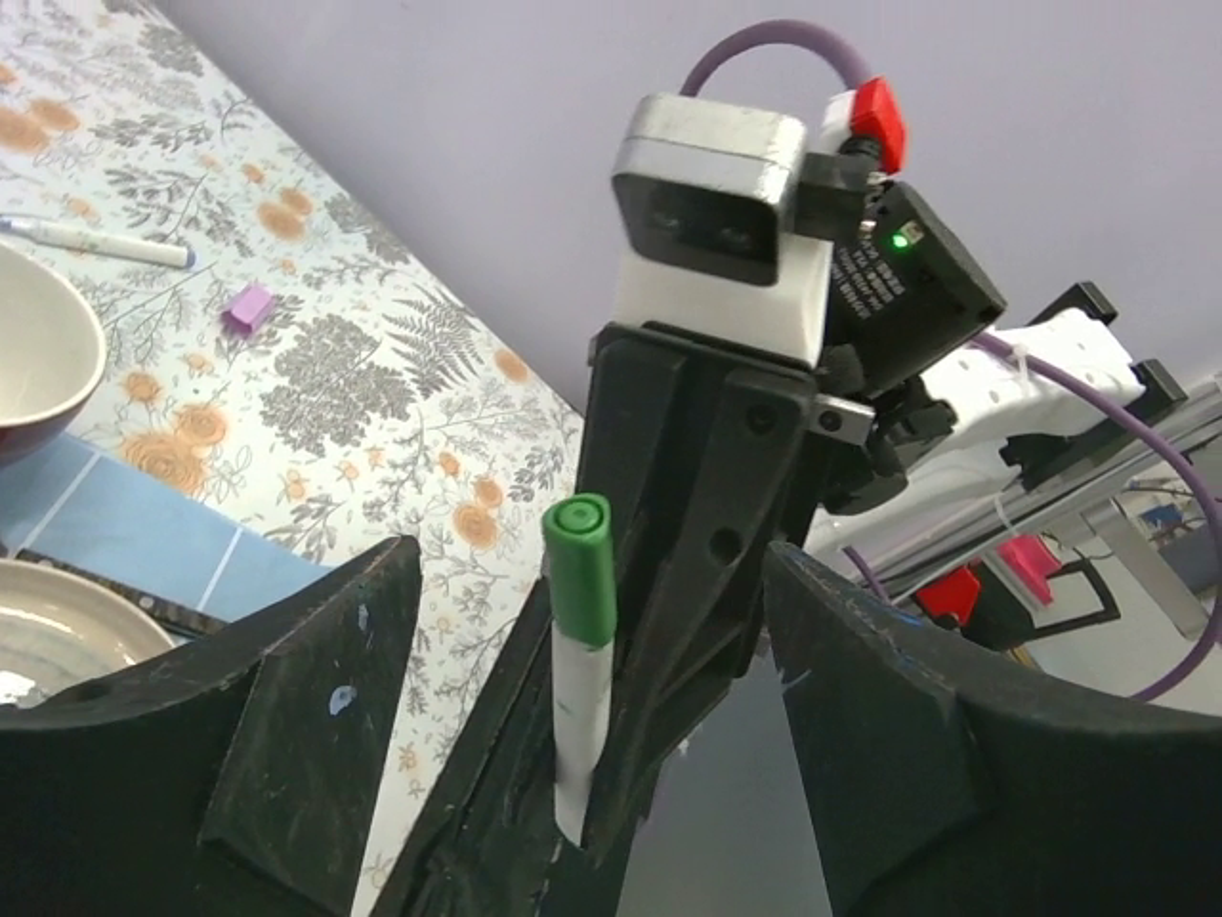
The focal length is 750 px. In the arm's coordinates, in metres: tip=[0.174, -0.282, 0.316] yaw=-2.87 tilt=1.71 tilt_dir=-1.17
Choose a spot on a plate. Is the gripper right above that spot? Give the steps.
Plate: at (69, 631)
Spot straight below the gripper: below the image
Offset right in the image ≈ -0.074 m
Offset up in the image ≈ 0.105 m
Image right, in the arm's axes = (cos(yaw), sin(yaw)) = (cos(-2.87), sin(-2.87)) = (-0.963, -0.268)
Image up, in the arm's axes = (-sin(yaw), cos(yaw)) = (0.268, -0.963)
Move = offset right · image right + offset up · image up = -0.074 · (-0.963, -0.268) + 0.105 · (0.268, -0.963) = (0.099, -0.081) m
Target = tip + move = (0.174, -0.282) + (0.099, -0.081) = (0.273, -0.363) m
Distance to move = √(0.099² + (-0.081)²) = 0.128 m
Lined up (within 0.02 m)? 0.128 ≥ 0.02, so no
